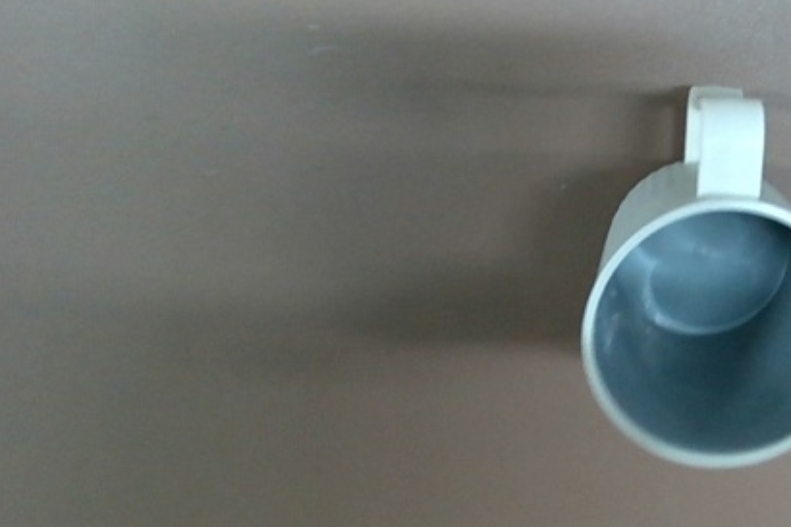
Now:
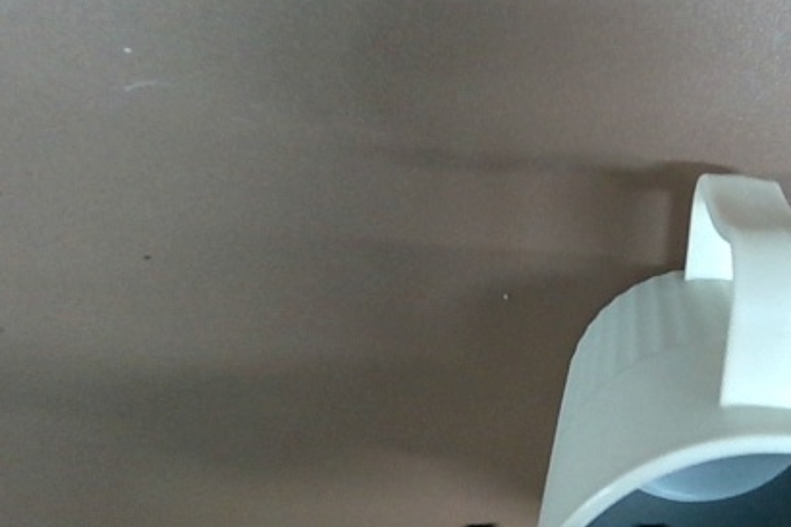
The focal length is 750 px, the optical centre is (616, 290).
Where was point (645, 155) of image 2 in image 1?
[655, 82]
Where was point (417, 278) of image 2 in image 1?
[503, 176]
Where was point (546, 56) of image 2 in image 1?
[587, 18]
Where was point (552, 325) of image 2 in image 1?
[596, 206]
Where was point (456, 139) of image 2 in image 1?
[528, 77]
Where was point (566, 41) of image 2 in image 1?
[600, 7]
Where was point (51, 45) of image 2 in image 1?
[265, 26]
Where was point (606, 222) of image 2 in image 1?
[631, 131]
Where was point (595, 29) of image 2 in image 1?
out of view
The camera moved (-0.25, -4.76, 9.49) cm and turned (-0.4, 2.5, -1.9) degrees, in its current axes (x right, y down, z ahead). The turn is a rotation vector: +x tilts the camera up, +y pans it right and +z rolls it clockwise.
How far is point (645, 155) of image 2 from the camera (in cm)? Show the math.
Same point in image 1: (655, 82)
Lens distortion: small
With the camera's turn undone = (655, 82) rotated by (0.4, -2.5, 1.9) degrees = (629, 78)
Disparity in y = 78 - 155 = -77 px
Pixels from centre = 78 - 290 = -212 px
Depth = (focal length · move down - pixels from centre · move ahead) / disparity = (750 · (-4.76) - (-212) · 9.49) / (-77) = (-3570 - (-2011.88)) / (-77) = -1558.12 / (-77) = 20.2 cm
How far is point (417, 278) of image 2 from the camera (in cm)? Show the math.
Same point in image 1: (503, 176)
Lens distortion: small
With the camera's turn undone = (503, 176) rotated by (0.4, -2.5, 1.9) degrees = (473, 166)
Disparity in y = 166 - 278 = -112 px
Pixels from centre = 166 - 290 = -124 px
Depth = (focal length · move down - pixels from centre · move ahead) / disparity = (750 · (-4.76) - (-124) · 9.49) / (-112) = (-3570 - (-1176.76)) / (-112) = -2393.24 / (-112) = 21.4 cm
